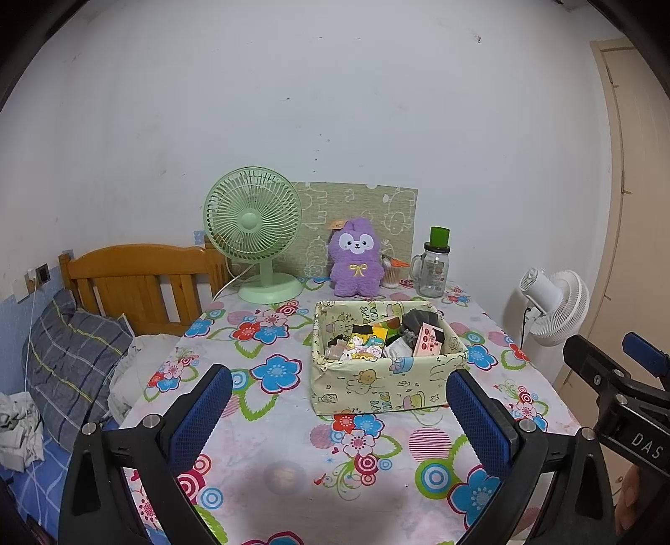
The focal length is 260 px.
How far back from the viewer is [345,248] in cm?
67.0

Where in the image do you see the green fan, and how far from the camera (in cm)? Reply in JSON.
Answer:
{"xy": [253, 235], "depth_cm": 51.3}

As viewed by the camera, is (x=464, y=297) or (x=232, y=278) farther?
(x=232, y=278)

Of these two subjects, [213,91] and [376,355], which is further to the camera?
[213,91]

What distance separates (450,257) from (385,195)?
0.301m

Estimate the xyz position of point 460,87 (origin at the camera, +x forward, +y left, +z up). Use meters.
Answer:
(0.554, -0.390, 0.654)

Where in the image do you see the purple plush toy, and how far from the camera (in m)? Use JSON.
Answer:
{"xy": [356, 258], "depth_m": 0.659}

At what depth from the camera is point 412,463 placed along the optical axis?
9.83 inches

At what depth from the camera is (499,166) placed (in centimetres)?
66.4

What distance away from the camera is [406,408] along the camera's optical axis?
321 millimetres

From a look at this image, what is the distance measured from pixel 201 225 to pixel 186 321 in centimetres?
35.4

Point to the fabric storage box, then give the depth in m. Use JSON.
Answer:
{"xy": [390, 388], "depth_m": 0.300}

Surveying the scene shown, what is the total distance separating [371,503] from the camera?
0.205 m

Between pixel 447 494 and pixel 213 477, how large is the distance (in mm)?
267

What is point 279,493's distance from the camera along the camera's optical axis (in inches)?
8.33

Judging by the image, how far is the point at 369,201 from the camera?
0.718 metres

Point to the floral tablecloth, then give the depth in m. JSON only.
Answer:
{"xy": [293, 453], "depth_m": 0.265}

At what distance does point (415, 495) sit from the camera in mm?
209

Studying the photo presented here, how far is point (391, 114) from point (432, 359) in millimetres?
680

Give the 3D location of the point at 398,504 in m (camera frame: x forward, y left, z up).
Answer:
(0.201, -0.065, -0.226)

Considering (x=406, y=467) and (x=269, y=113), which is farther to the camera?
(x=269, y=113)
